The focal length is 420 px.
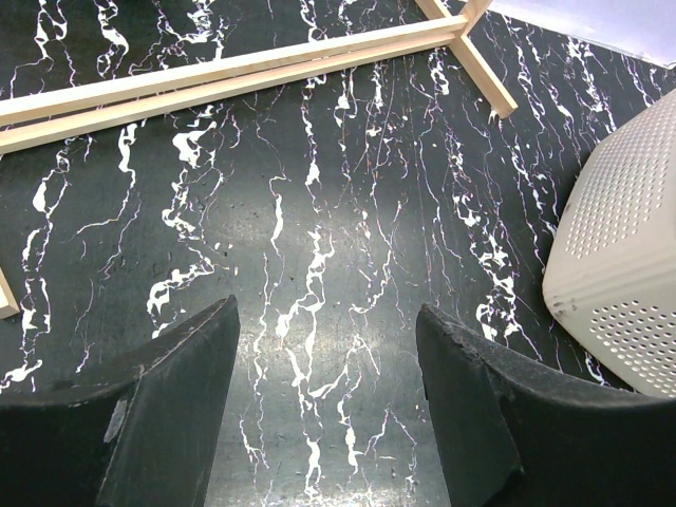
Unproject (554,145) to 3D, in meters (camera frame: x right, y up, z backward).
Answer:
(0.315, 0.157, -0.579)

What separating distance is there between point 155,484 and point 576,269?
0.449 metres

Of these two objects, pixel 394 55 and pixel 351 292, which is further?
pixel 394 55

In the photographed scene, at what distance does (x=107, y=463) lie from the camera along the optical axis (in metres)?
0.064

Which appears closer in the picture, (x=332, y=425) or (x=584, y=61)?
(x=332, y=425)

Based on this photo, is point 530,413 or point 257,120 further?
point 257,120

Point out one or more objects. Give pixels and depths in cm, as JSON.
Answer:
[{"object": "white perforated basket", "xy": [623, 243], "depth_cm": 37.8}]

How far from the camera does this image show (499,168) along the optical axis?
52.4 cm

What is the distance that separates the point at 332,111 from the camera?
46.7cm

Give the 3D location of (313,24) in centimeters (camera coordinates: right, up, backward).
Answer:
(-2.1, 28.6, -50.7)

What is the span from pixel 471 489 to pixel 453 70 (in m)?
0.582

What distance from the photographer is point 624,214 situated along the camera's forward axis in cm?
39.8

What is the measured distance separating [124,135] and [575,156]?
1.898 ft

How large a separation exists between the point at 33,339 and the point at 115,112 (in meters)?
0.202

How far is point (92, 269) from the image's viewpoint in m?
0.328

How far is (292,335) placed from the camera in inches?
14.26

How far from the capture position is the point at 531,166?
54.7cm

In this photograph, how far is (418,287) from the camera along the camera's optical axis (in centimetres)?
42.2
